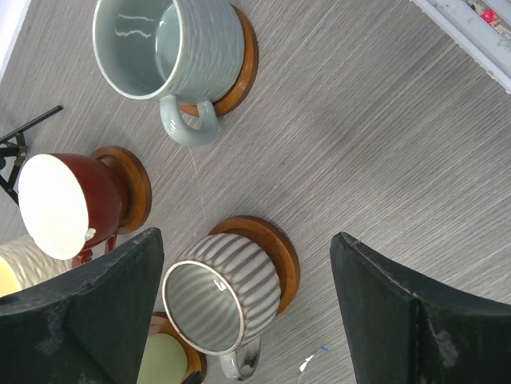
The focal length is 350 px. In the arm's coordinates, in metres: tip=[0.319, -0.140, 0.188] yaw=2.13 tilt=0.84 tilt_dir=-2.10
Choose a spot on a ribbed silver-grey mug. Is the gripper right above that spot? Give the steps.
Ribbed silver-grey mug: at (213, 268)
Spot straight below the gripper: (341, 190)
Gap right in the picture ≈ -0.080 m
Gap up in the picture ≈ -0.058 m
Picture right, in the arm's axes = (cos(yaw), sin(yaw)) = (cos(2.13), sin(2.13)) = (-0.531, 0.848)
Picture up, in the arm's axes = (-sin(yaw), cos(yaw)) = (-0.848, -0.531)
Move = gap right * picture right + gap up * picture up = -0.080 * (-0.531, 0.848) + (-0.058) * (-0.848, -0.531) = (0.092, -0.037) m
Goal = tip + move = (0.319, -0.140) + (0.092, -0.037) = (0.411, -0.177) m
Length of the move = sqrt(0.092^2 + (-0.037)^2) = 0.099 m
Lined up (within 0.02 m)? 0.099 >= 0.02, so no
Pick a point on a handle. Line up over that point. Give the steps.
Handle: at (190, 136)
Spot straight below the gripper: (341, 190)
Gap right in the picture ≈ -0.105 m
Gap up in the picture ≈ 0.046 m
Picture right, in the arm's axes = (cos(yaw), sin(yaw)) = (cos(2.13), sin(2.13)) = (-0.531, 0.848)
Picture up, in the arm's axes = (-sin(yaw), cos(yaw)) = (-0.848, -0.531)
Move = gap right * picture right + gap up * picture up = -0.105 * (-0.531, 0.848) + 0.046 * (-0.848, -0.531) = (0.017, -0.113) m
Goal = tip + move = (0.319, -0.140) + (0.017, -0.113) = (0.336, -0.253) m
Length of the move = sqrt(0.017^2 + (-0.113)^2) = 0.114 m
Lined up already (within 0.02 m)? 0.114 >= 0.02, so no
